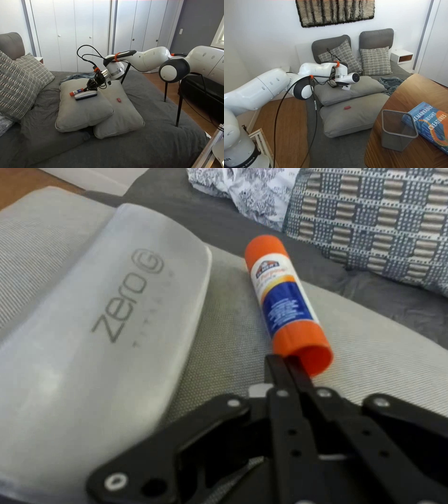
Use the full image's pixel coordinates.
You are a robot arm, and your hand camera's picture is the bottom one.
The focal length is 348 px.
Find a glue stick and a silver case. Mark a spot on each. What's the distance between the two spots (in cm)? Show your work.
Glue stick: pixel (285, 300), depth ≈ 18.3 cm
Silver case: pixel (80, 358), depth ≈ 11.6 cm
Offset in the image plane ≈ 8.5 cm
Depth offset = 18.3 − 11.6 = 6.7 cm
Distance = √(offset in the image plane² + depth offset²) = √(8.5² + 6.7²) = 10.8 cm
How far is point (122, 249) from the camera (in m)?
0.16
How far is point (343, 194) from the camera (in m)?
0.57
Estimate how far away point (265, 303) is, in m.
0.19
